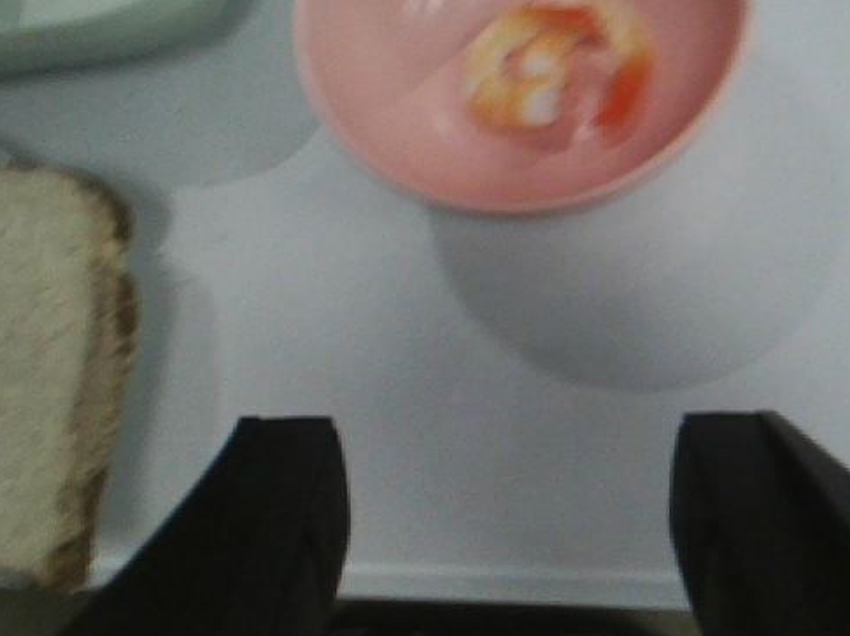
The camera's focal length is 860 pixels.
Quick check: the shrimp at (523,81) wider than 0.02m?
Yes
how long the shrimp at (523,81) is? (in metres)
Roughly 0.063m
